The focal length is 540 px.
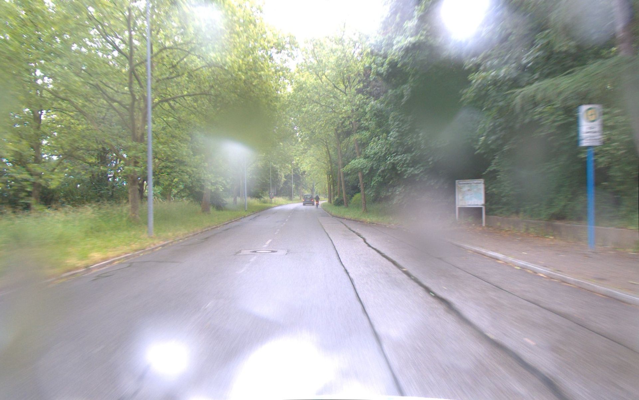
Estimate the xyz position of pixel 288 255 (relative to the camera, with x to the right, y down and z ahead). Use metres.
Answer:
(-0.98, 1.50, 14.31)

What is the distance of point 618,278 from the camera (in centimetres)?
914

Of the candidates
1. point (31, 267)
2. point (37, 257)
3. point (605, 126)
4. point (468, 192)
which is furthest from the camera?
point (468, 192)

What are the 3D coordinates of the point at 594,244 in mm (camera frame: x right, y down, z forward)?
(6222, 1053, 12384)

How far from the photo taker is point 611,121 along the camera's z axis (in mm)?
13645

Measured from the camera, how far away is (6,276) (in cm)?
974

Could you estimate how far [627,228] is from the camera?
12.9 metres

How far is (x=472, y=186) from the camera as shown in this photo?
23234 millimetres

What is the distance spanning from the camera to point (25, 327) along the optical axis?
21.6ft

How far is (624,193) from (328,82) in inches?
1058

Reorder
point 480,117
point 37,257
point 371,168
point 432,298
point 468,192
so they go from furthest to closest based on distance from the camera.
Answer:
point 371,168
point 468,192
point 480,117
point 37,257
point 432,298

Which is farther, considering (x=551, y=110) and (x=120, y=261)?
(x=551, y=110)

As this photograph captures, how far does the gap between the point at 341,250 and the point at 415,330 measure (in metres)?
9.59

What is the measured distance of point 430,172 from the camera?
27126 mm

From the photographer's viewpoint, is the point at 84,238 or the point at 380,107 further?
the point at 380,107

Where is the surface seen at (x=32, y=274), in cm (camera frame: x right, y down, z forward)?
(-542, 138, 998)

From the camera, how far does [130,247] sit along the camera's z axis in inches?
611

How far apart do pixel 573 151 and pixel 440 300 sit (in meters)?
9.92

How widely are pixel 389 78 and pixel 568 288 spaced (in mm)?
19683

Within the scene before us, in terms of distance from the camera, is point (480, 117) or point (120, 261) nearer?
point (120, 261)

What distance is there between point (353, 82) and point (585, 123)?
26.8 metres

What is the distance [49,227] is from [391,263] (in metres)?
11.0

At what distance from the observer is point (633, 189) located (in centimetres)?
1366
